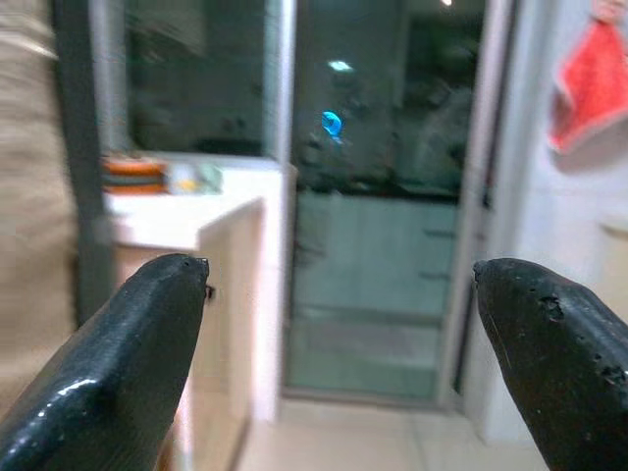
the red cloth at <594, 82> or the point at <483, 139> in front: red cloth at <594, 82>
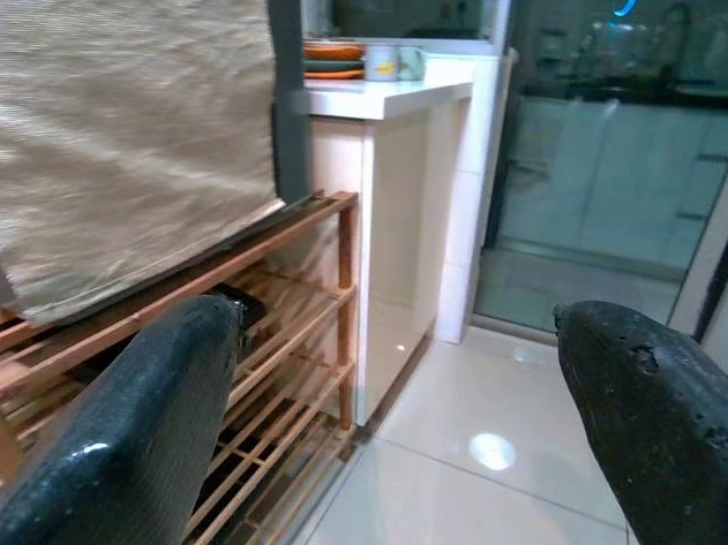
the point at <421, 478> or the point at <226, 383> in front: point at <226, 383>
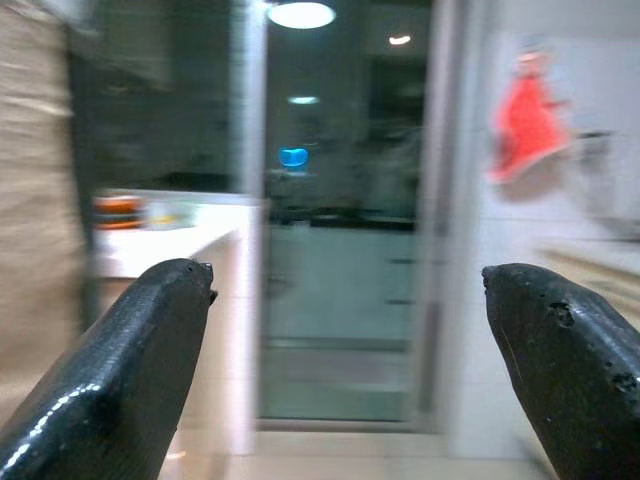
the point at <72, 90> or the point at <252, 55> in front: point at <72, 90>
